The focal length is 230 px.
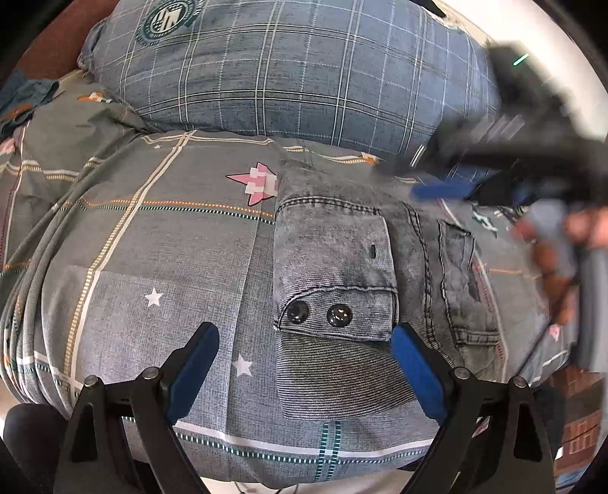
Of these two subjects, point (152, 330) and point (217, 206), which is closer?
point (152, 330)

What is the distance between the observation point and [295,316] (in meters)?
0.156

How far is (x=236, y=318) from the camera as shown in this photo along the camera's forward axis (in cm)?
19.0

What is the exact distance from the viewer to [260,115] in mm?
380

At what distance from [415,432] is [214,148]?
45.4cm

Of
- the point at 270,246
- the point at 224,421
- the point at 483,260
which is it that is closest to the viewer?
the point at 224,421

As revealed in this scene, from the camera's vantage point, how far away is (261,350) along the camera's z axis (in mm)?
181

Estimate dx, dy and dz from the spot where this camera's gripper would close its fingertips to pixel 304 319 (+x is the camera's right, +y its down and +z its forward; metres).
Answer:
(0.000, 0.006, 0.026)

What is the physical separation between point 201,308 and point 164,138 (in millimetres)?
344

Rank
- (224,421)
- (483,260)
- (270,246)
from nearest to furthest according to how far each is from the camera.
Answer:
(224,421) → (270,246) → (483,260)

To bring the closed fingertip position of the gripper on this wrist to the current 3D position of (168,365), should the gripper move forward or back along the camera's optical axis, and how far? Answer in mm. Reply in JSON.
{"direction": "back", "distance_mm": 57}

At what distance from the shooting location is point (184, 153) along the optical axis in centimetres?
30.9

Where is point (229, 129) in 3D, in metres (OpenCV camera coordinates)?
(-0.145, -0.250, 0.389)

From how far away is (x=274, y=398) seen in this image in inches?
6.30

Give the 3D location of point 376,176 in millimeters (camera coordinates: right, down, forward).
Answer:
(130, -149, 393)

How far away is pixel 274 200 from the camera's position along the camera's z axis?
284mm

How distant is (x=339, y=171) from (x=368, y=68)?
235 millimetres

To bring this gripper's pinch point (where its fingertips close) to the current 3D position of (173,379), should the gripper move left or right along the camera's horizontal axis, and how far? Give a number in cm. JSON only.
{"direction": "left", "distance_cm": 4.6}

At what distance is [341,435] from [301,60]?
53.7 centimetres

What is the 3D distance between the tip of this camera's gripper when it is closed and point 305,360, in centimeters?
3.8

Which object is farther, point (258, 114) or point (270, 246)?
point (258, 114)

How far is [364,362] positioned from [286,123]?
42.4cm

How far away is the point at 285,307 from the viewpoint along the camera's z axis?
159mm

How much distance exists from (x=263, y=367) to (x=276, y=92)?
17.20 inches

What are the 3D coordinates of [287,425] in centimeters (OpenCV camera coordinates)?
(-1.3, 12.9, 14.9)

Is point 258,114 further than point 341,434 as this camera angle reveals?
Yes

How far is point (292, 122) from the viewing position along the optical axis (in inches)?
15.72
